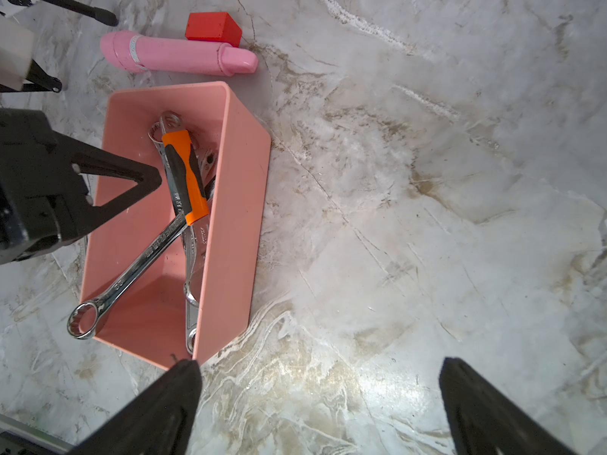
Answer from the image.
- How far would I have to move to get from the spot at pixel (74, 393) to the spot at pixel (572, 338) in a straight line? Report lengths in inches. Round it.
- 24 inches
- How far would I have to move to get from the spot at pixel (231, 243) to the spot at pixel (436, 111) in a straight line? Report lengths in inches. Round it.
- 9 inches
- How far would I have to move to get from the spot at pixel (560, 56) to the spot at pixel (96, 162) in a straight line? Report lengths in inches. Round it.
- 15 inches
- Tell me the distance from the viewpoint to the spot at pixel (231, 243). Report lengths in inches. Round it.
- 10 inches
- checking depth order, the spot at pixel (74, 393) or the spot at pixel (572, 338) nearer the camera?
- The spot at pixel (572, 338)
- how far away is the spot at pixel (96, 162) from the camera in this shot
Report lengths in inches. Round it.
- 8 inches
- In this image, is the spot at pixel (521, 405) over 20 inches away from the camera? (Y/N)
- N
